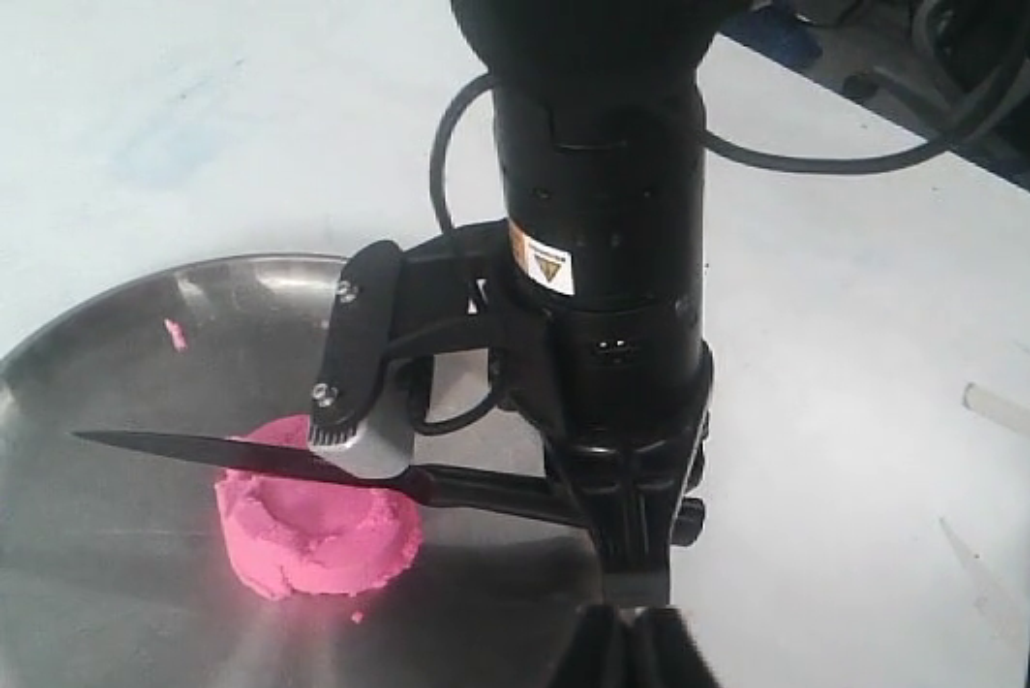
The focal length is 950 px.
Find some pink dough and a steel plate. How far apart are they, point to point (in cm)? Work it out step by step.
Pink dough: at (320, 530), depth ≈ 34.7 cm
Steel plate: at (117, 679), depth ≈ 32.8 cm
Offset across the image ≈ 7.9 cm
Depth offset = 34.7 - 32.8 = 1.9 cm
Straight-line distance = √(offset across the image² + depth offset²) = √(7.9² + 1.9²) = 8.1 cm
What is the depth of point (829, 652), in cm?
41.3
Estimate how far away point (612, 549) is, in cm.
29.5
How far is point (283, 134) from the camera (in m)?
0.501
